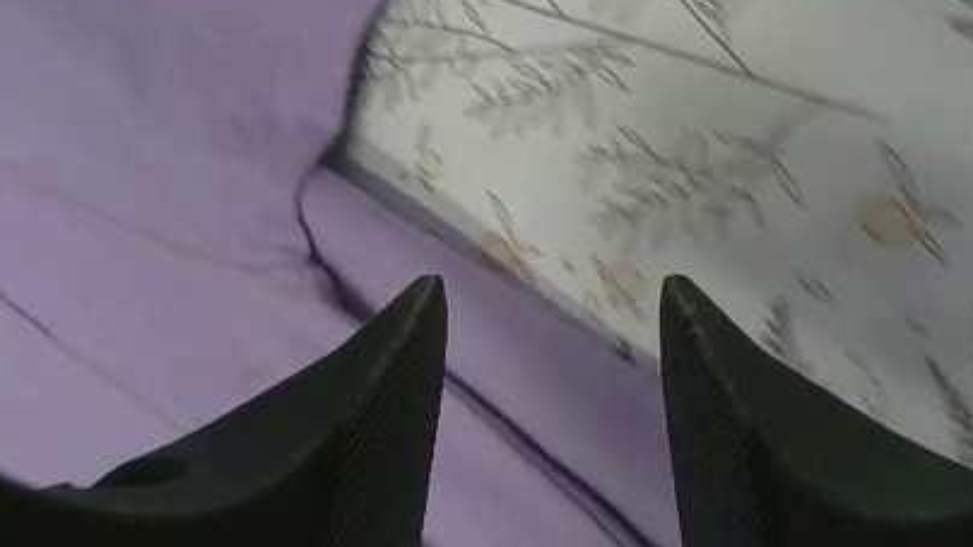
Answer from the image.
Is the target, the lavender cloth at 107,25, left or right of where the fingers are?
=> Left
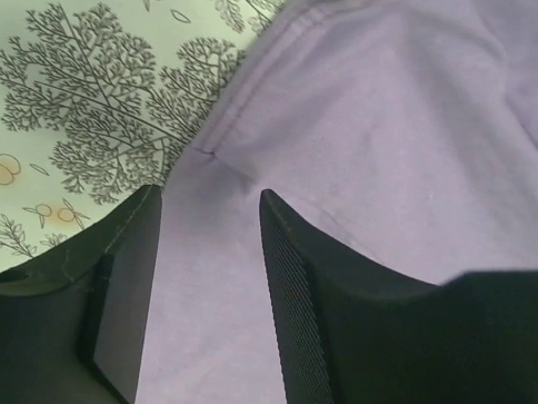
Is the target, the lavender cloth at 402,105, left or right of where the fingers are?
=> Right
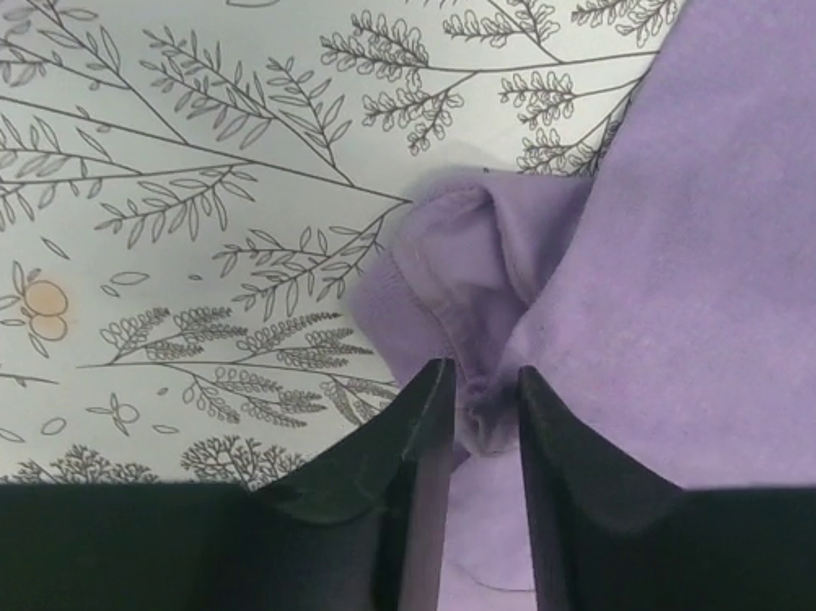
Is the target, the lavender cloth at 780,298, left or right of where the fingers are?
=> Right
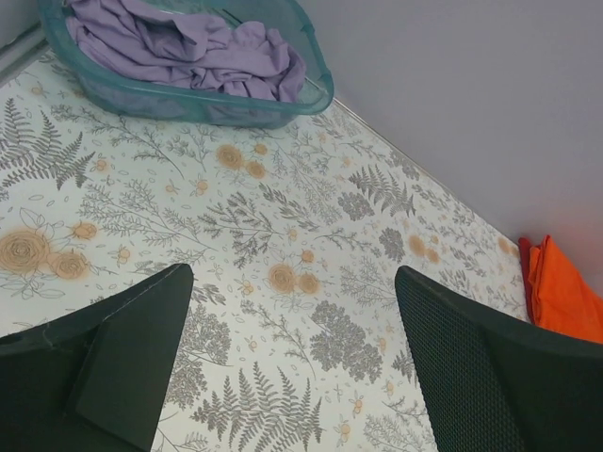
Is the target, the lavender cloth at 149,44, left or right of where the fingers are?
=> Left
